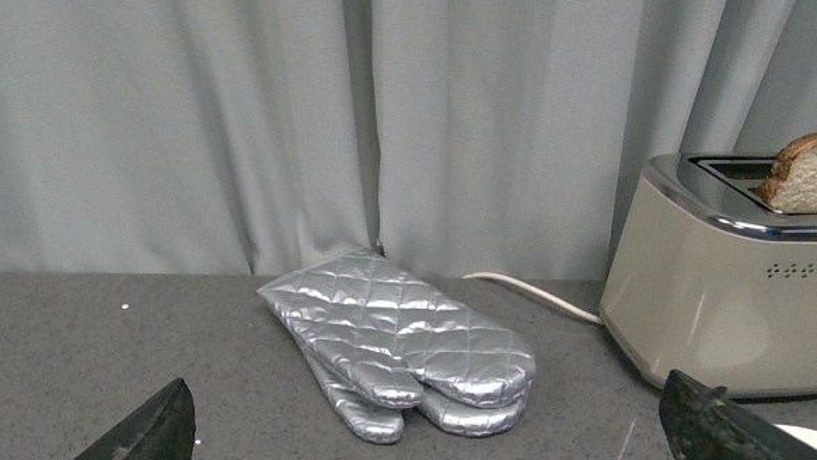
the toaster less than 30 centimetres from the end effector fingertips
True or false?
false
